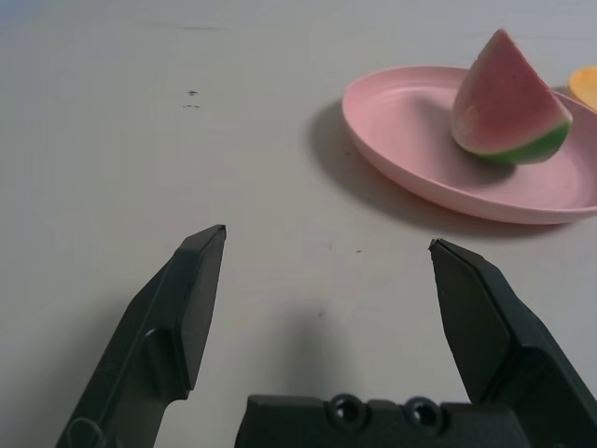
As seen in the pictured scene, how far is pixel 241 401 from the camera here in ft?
0.484

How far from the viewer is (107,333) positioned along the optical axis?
0.547 ft

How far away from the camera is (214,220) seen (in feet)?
0.716

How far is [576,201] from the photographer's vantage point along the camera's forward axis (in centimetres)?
23.0

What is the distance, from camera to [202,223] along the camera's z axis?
21.6 cm

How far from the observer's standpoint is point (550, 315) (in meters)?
0.179

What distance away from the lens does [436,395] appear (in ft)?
0.497
